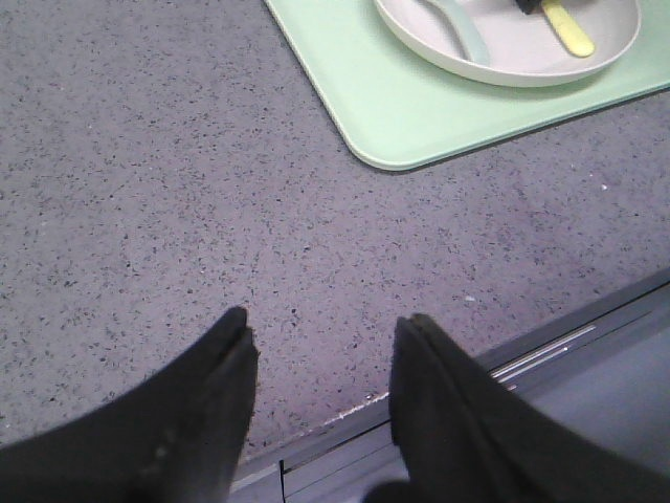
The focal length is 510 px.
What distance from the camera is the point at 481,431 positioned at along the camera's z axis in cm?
7.6

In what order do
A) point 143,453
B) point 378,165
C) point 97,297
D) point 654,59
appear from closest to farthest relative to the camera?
1. point 143,453
2. point 97,297
3. point 378,165
4. point 654,59

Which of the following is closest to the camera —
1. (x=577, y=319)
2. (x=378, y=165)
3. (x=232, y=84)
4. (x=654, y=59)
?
(x=577, y=319)

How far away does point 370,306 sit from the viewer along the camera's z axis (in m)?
0.296

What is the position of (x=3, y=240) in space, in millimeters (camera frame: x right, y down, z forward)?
(-194, 7, 303)

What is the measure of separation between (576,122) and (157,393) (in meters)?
0.385

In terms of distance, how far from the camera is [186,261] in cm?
30.4

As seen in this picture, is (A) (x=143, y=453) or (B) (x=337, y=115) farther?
(B) (x=337, y=115)

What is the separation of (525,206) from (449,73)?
0.418 ft

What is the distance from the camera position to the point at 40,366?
0.266 meters

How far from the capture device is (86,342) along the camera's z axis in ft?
0.899

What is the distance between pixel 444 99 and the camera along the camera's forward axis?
386 mm

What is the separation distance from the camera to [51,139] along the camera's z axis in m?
0.345

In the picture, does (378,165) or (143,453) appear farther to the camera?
(378,165)

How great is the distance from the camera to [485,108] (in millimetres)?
384

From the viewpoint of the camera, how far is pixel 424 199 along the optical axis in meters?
0.339

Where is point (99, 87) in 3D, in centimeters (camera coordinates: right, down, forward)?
(-17.0, -10.1, 37.3)

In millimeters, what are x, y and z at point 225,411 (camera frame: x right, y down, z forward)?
(-20, 32, 91)

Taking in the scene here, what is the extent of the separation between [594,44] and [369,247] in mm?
272

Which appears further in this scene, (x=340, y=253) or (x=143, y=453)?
(x=340, y=253)

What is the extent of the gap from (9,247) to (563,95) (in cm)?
39.3

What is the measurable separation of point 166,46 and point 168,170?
12.2 cm

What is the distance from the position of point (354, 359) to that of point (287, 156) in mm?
147
